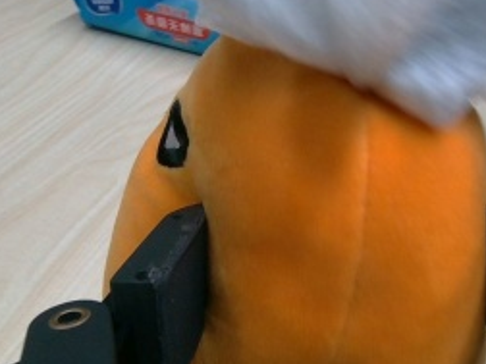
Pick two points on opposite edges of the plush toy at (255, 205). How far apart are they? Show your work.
Physical size: about 8.2 cm
Endpoints: (122, 201), (484, 214)
Size in pixels = sqrt((484 - 122)^2 + (214 - 201)^2) = 362 px
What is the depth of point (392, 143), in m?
0.072
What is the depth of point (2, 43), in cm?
32.2
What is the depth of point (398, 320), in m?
0.072
